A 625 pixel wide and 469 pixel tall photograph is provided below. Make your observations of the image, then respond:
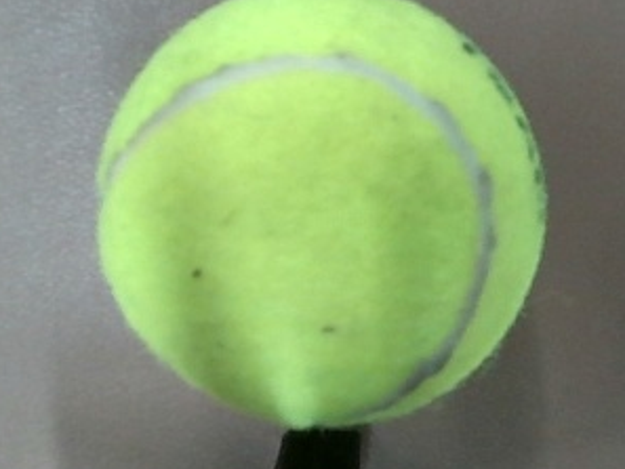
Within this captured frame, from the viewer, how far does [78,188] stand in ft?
0.508

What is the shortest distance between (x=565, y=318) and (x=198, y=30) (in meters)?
0.092

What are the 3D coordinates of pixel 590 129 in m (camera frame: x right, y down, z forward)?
(0.053, -0.020, 0.152)

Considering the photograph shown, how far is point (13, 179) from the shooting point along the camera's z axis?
0.155 meters

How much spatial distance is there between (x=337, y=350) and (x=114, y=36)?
7.9cm

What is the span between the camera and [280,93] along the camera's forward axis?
0.326 feet

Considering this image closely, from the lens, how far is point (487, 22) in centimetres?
14.9

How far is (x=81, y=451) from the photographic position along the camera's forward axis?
0.163m

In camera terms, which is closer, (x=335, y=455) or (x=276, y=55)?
(x=276, y=55)

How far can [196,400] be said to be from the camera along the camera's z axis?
16.1cm

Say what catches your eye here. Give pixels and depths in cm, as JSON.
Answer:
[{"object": "ball", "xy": [323, 205], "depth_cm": 10.0}]

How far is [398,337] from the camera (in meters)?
0.105

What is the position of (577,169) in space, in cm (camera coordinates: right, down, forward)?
(5.1, -1.3, 15.4)

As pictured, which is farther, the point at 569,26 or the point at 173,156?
the point at 569,26

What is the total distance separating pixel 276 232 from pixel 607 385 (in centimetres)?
9.1

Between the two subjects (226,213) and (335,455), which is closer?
(226,213)

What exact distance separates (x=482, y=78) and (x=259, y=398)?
2.07 inches

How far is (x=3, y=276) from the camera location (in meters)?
0.158
